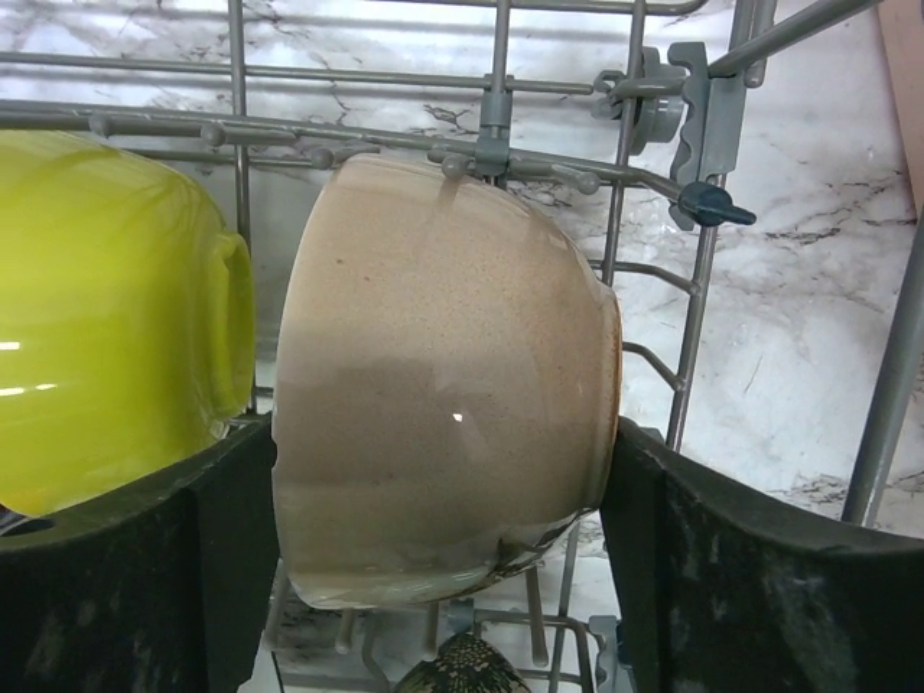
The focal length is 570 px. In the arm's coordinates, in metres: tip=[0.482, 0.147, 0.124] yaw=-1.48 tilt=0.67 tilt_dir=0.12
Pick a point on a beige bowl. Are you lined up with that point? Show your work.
Beige bowl: pixel (451, 345)
Where the gripper would land if lowered straight down: (444, 424)
Error right in the picture ≈ 0.004 m
Error up in the picture ≈ 0.027 m
Picture right, in the arm's axes = (cos(yaw), sin(yaw)) = (cos(-1.48), sin(-1.48)) = (0.091, -0.996)
Picture up, in the arm's axes = (-sin(yaw), cos(yaw)) = (0.996, 0.091)
Move = error right × picture right + error up × picture up = 0.004 × (0.091, -0.996) + 0.027 × (0.996, 0.091) = (0.027, -0.002) m
Goal = tip + move = (0.482, 0.147) + (0.027, -0.002) = (0.509, 0.145) m
Distance to move = √(0.027² + (-0.002)²) = 0.027 m
Lined up (within 0.02 m)? 0.027 ≥ 0.02, so no
